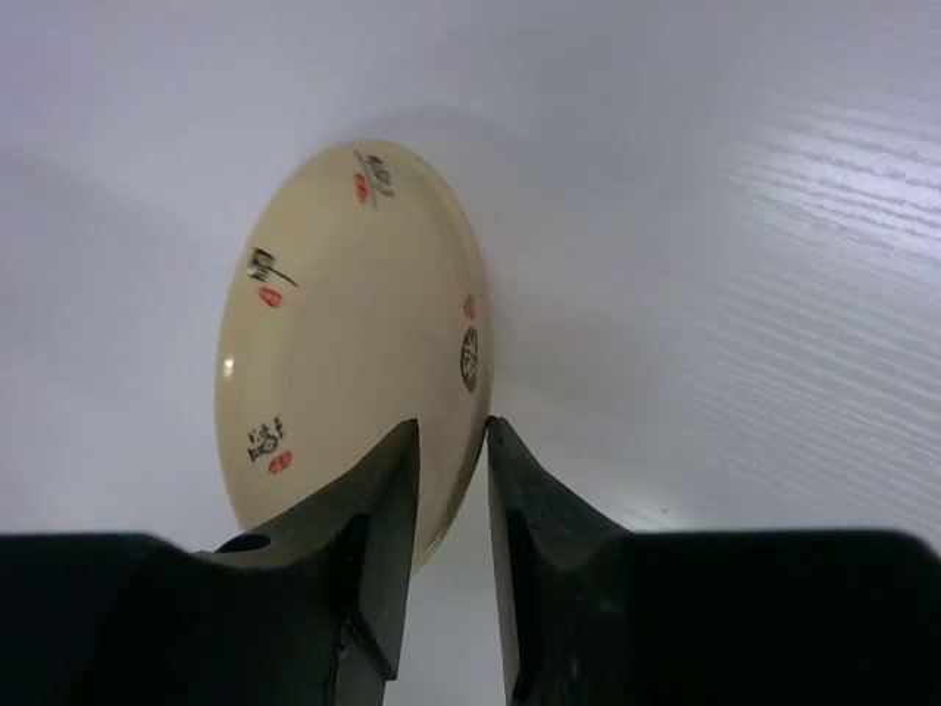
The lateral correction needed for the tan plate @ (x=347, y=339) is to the left.
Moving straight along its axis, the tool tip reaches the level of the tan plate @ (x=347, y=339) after 2.4 inches.
